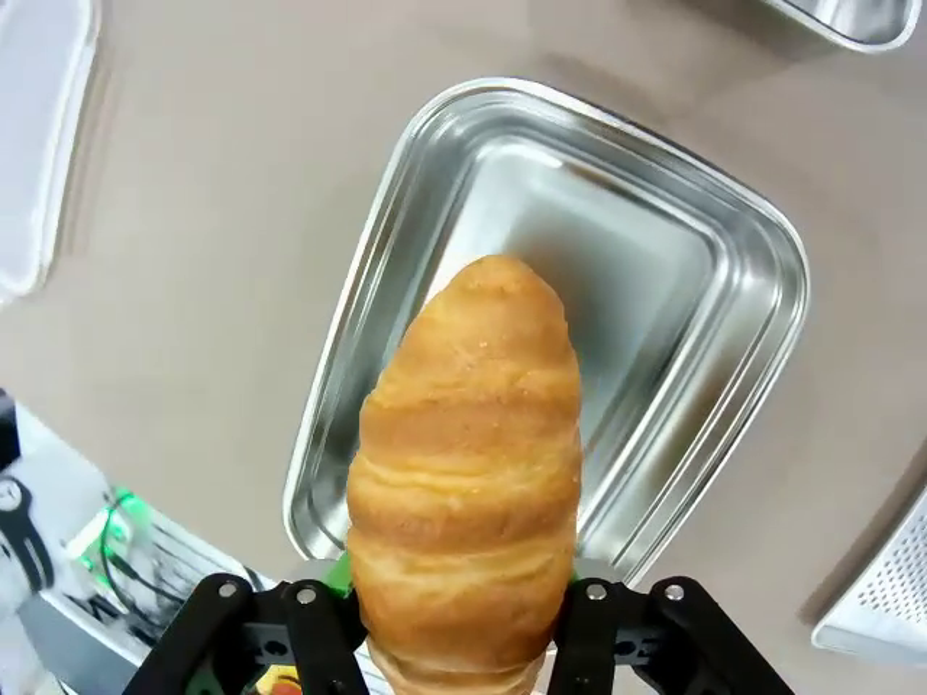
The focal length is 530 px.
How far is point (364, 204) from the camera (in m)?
0.198
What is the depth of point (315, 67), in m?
0.181
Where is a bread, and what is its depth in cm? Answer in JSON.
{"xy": [465, 474], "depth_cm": 9.5}
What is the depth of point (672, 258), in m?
0.177
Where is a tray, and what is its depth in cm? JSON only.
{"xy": [677, 271], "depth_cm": 17.8}
